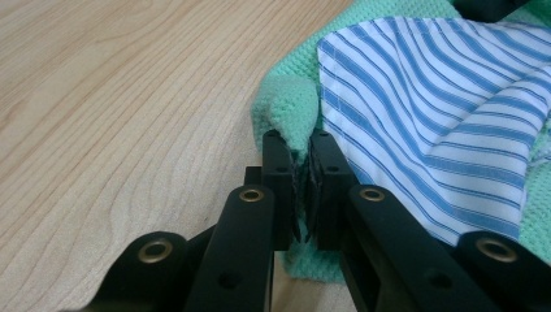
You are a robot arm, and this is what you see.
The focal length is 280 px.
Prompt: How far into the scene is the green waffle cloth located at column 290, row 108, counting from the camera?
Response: 10.0 cm

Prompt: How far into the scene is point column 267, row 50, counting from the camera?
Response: 14.7 cm

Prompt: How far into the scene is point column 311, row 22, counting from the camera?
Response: 15.6 cm

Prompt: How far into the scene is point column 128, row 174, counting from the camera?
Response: 11.8 cm

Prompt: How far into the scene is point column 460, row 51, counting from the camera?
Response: 13.5 cm

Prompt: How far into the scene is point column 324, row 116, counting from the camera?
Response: 10.9 cm

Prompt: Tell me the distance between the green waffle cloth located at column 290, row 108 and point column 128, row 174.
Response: 7.4 cm

